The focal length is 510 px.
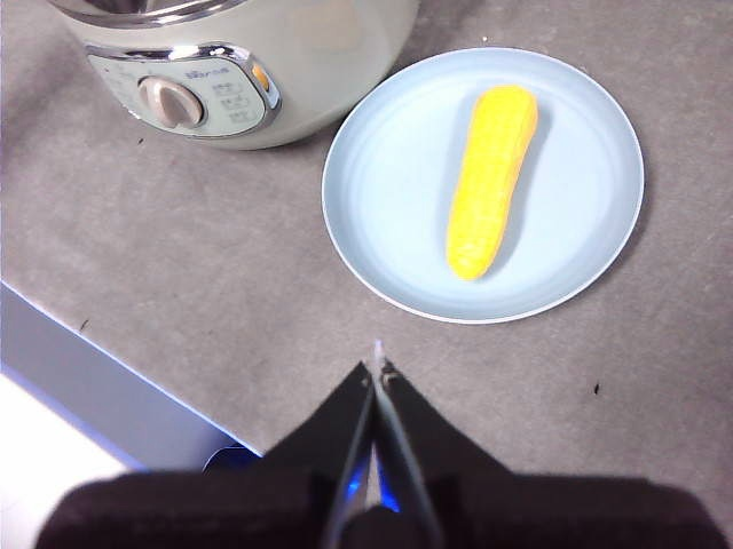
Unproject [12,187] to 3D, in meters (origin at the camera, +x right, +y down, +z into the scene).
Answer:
(-0.310, -0.073, 0.441)

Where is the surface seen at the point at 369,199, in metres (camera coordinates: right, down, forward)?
(-0.004, -0.051, 0.361)

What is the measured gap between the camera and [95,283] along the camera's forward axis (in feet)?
1.271

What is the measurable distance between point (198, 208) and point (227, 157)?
0.047 m

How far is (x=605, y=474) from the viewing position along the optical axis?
10.85 inches

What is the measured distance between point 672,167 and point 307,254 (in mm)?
244

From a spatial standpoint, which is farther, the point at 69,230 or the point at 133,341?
the point at 69,230

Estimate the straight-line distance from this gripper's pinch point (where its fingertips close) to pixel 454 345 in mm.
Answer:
190

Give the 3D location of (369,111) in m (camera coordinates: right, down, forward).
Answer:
(-0.004, -0.116, 0.370)

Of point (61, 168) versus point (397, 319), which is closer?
point (397, 319)

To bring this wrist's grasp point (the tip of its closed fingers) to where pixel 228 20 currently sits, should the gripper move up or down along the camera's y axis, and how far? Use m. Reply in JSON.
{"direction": "up", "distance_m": 0.162}

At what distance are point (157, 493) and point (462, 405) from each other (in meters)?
0.265

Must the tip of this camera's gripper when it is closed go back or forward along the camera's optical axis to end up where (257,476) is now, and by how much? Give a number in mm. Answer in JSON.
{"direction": "back", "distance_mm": 76}

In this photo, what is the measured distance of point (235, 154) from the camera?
0.405 m

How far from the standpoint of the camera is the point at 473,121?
33.0 cm

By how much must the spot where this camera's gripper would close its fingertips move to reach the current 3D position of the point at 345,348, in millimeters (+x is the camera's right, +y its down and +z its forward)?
(-19, 23, 197)

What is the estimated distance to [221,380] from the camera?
0.339 m

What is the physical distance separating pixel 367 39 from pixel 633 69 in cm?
18.7

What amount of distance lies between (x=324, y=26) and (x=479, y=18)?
158 millimetres

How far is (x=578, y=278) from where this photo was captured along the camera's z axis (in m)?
0.303

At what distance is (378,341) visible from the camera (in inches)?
12.70

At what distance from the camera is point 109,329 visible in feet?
1.215

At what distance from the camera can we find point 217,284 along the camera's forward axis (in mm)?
366

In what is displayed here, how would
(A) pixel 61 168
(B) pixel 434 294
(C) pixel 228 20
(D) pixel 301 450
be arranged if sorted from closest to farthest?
(D) pixel 301 450 → (C) pixel 228 20 → (B) pixel 434 294 → (A) pixel 61 168

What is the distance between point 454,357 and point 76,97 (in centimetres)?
40.8

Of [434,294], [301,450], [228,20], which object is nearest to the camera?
[301,450]

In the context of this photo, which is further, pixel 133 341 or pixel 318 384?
pixel 133 341
